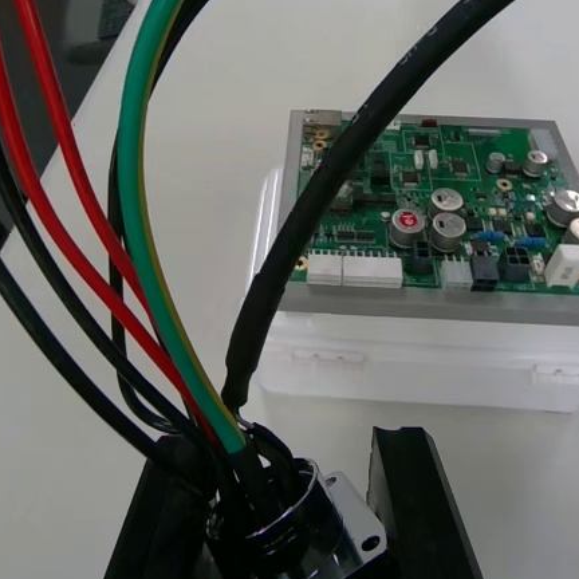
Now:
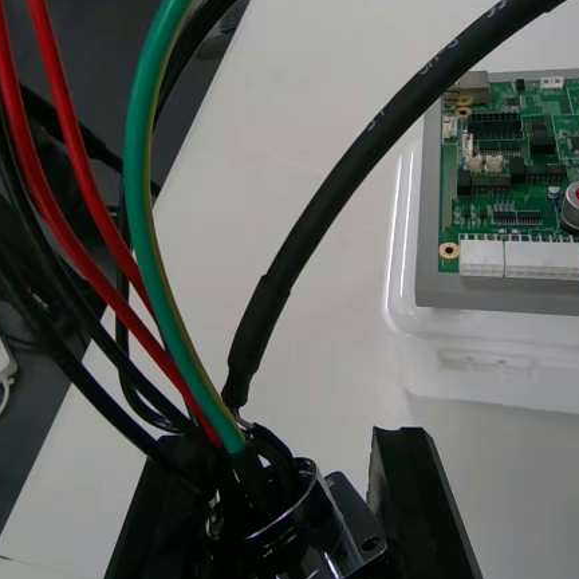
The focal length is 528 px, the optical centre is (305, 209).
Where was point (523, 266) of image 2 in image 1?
[356, 276]
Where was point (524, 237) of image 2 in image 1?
[359, 253]
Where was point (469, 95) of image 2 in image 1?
[325, 130]
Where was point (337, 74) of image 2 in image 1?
[213, 95]
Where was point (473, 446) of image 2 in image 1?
[319, 435]
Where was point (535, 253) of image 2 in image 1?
[366, 266]
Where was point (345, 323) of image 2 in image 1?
[210, 330]
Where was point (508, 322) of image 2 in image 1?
[346, 323]
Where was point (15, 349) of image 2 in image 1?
out of view
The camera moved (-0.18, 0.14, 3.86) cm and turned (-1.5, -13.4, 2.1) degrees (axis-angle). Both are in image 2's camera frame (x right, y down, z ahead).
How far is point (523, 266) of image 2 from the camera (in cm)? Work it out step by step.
Same point in image 1: (356, 276)
Lens distortion: small
With the camera's turn undone = (356, 276) rotated by (1.5, 13.4, -2.1) degrees = (488, 261)
Parallax in x = 488 − 523 = -35 px
Pixels from centre = 488 − 305 = 183 px
Depth = (focal length × move right − pixels from centre × move ahead) / parallax = (528 × (-0.18) − 183 × 3.86) / (-35) = (-95.04 − 706.38) / (-35) = -801.42 / (-35) = 22.9 cm
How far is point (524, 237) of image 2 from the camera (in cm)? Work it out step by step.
Same point in image 1: (359, 253)
Lens distortion: small
With the camera's turn undone = (359, 253) rotated by (1.5, 13.4, -2.1) degrees = (490, 237)
Parallax in x = 490 − 524 = -34 px
Pixels from centre = 490 − 305 = 185 px
Depth = (focal length × move right − pixels from centre × move ahead) / parallax = (528 × (-0.18) − 185 × 3.86) / (-34) = (-95.04 − 714.1) / (-34) = -809.14 / (-34) = 23.8 cm
